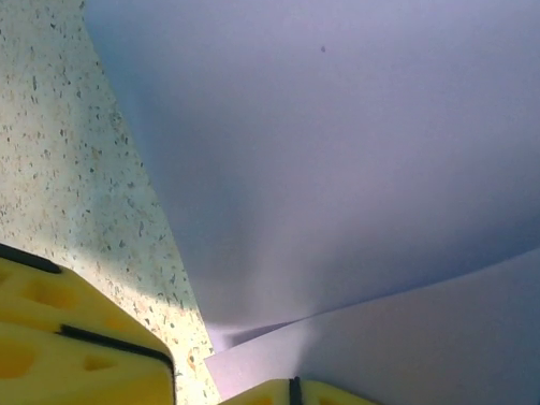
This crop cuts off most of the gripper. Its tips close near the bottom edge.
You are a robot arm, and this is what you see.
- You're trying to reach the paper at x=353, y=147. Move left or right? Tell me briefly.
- Right for the paper at x=353, y=147.
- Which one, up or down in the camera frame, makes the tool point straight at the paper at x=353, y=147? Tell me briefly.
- Go up.
